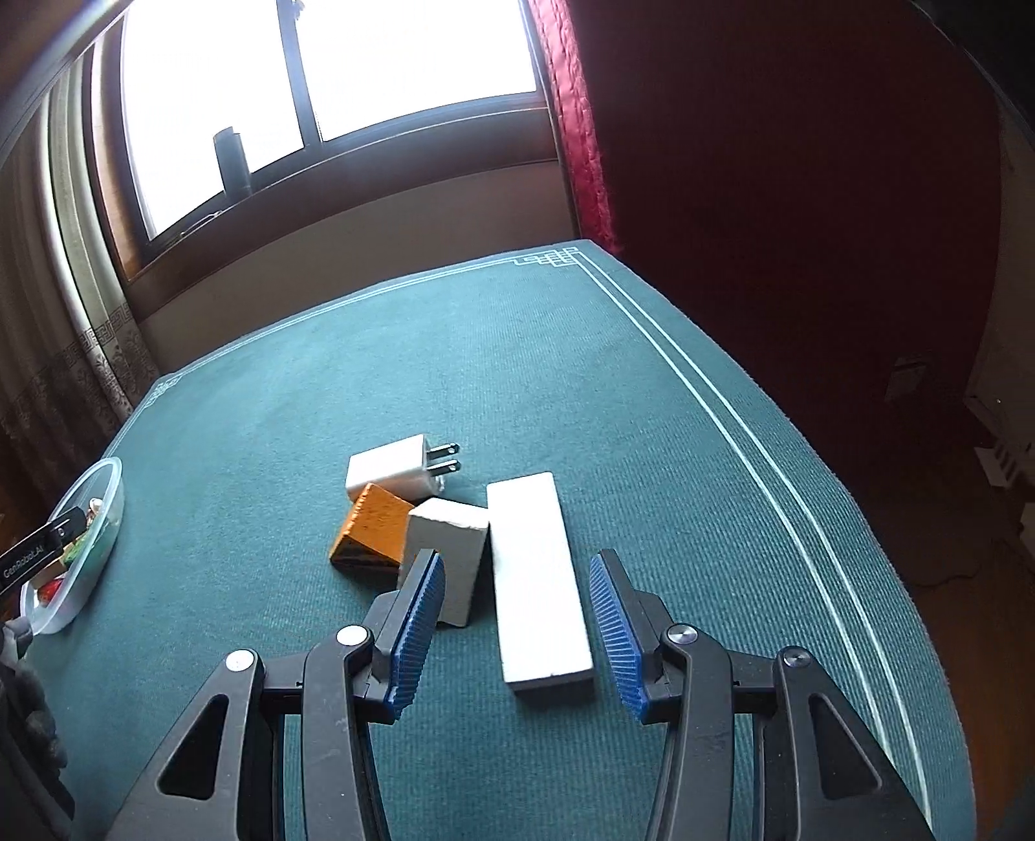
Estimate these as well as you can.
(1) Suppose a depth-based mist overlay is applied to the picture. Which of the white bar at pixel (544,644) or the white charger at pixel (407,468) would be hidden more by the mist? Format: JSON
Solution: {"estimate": "the white charger"}
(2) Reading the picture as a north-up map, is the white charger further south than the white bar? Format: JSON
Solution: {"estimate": "no"}
